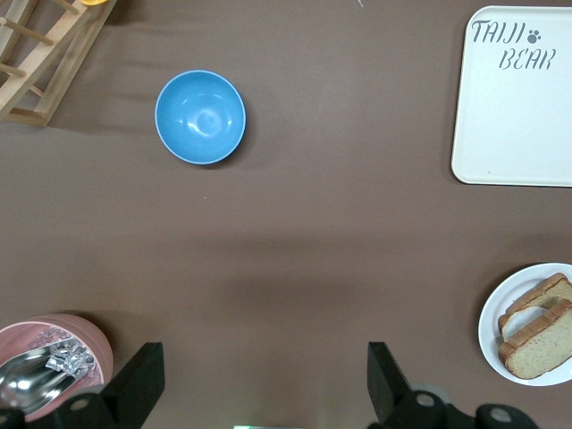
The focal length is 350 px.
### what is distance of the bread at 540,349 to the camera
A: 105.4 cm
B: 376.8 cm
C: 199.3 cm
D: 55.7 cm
D

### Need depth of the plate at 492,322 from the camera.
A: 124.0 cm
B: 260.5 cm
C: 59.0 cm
C

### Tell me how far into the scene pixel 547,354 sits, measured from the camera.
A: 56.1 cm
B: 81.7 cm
A

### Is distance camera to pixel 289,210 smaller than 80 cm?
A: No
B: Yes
B

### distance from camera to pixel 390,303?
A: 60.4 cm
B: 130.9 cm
A

